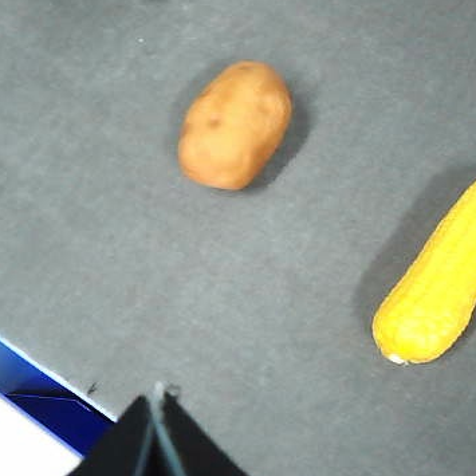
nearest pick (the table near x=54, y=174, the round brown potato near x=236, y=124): The round brown potato.
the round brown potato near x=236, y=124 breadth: 6.3 centimetres.
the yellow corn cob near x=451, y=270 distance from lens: 34.3 centimetres.
